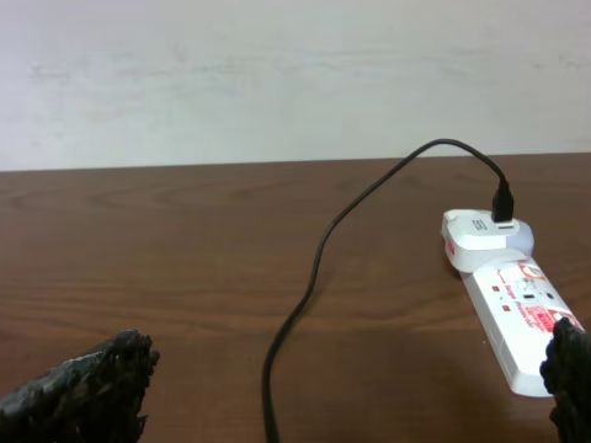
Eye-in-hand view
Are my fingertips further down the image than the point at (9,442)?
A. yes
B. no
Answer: B
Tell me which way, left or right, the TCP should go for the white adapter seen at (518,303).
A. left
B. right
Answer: B
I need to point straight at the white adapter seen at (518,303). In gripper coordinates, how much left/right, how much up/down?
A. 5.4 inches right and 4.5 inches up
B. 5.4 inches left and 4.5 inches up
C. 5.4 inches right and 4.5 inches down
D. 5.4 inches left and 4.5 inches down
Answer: C
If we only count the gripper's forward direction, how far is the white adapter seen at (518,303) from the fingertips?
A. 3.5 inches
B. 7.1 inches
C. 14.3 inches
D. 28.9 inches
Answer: B
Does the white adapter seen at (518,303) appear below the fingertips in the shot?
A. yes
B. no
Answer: B
